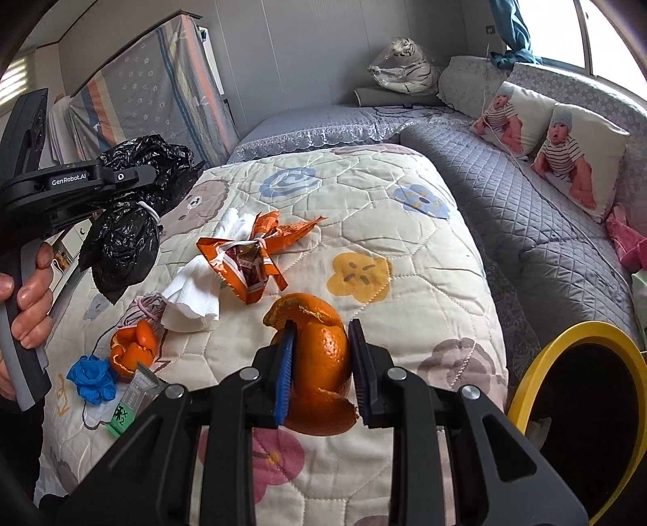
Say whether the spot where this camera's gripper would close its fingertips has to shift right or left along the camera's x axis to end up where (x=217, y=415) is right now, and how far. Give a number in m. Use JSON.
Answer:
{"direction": "left", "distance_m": 0.031}

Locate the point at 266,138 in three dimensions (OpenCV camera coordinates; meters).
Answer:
(-0.314, -0.685, 1.227)

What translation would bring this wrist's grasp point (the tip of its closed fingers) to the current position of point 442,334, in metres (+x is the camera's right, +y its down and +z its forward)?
(0.090, 0.017, 0.040)

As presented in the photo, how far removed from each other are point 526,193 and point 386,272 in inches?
25.17

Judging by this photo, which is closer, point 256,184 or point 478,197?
point 256,184

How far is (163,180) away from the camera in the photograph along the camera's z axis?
0.171m

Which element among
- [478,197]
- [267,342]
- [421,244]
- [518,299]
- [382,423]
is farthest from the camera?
[478,197]

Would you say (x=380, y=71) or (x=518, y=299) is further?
(x=380, y=71)

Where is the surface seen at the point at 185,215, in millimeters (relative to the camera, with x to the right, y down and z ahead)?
(-265, -91, 421)

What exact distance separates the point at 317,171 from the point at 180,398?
16.55 inches

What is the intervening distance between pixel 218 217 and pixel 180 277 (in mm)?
201

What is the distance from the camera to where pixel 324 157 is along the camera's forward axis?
18.61 inches

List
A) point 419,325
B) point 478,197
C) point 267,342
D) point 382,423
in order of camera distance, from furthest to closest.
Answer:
point 478,197
point 267,342
point 419,325
point 382,423

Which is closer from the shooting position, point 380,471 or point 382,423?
point 382,423

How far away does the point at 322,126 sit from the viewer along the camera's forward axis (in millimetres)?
1206

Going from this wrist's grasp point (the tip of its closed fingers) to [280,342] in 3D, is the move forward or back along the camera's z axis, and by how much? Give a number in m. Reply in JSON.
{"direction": "back", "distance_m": 0.029}

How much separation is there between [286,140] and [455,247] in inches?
47.14

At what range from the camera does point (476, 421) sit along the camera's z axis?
5.1 cm

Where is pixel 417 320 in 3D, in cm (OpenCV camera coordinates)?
(7.4, 4.5, 18.2)

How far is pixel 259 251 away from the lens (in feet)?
0.801

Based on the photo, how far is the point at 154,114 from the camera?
52.65 inches

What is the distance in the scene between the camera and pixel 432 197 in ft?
1.025

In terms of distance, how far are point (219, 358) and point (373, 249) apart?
18.2cm

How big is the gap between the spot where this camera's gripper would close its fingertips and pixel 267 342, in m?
0.092

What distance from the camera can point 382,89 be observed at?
1.562 meters

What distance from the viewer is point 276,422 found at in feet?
0.211

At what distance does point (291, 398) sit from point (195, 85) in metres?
1.979
